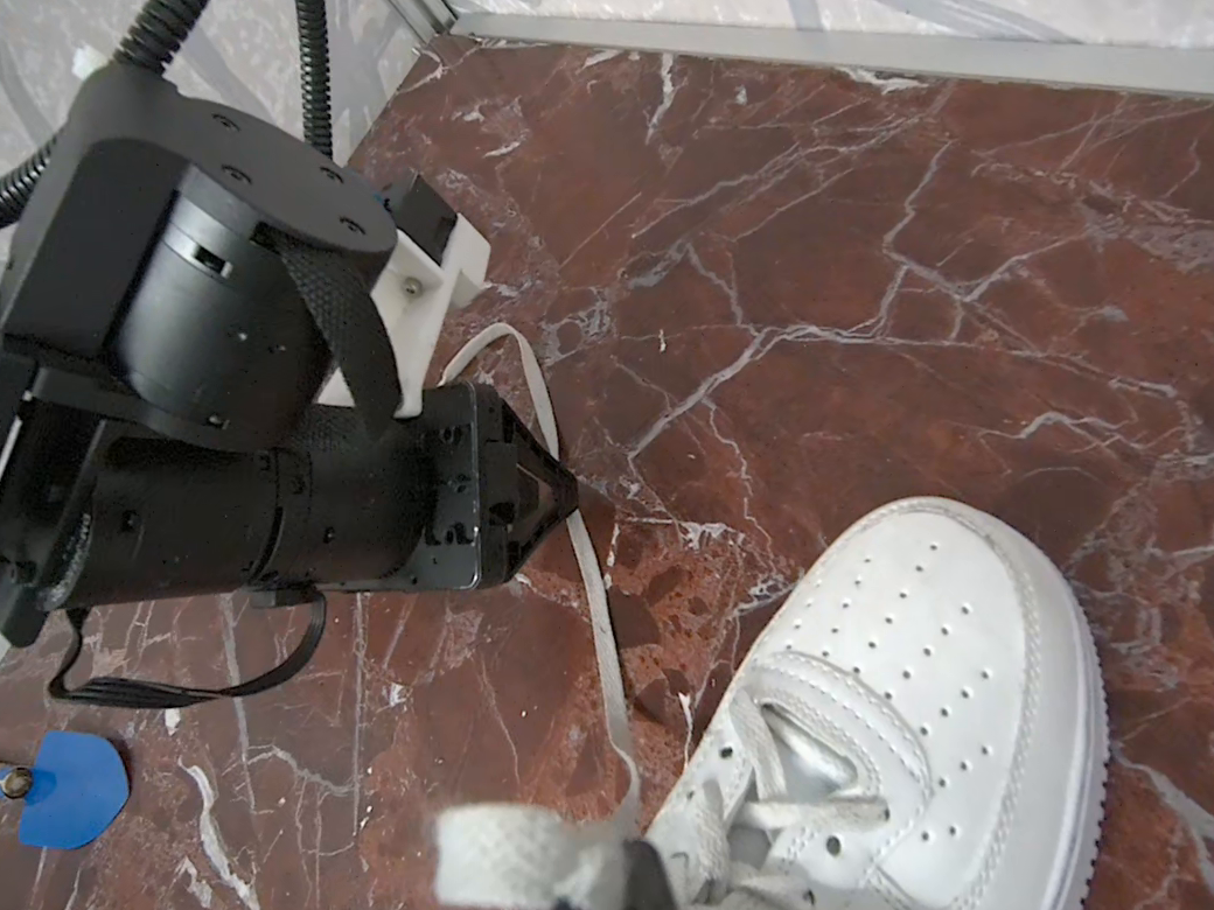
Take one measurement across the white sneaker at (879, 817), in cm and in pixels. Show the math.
Real size ≈ 10.5 cm
Opposite edges: (691, 756), (1086, 885)
Size in pixels = √((1086 − 691)² + (885 − 756)²) = 416 px
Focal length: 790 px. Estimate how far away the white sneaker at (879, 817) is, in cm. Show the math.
Depth = focal length × real size ÷ size in pixels = 790 × 10.5 ÷ 416 = 19.9 cm
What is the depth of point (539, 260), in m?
0.460
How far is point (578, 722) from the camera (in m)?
0.319
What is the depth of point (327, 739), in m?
0.388
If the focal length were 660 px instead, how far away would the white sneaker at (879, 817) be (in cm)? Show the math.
Depth = focal length × real size ÷ size in pixels = 660 × 10.5 ÷ 416 = 16.7 cm
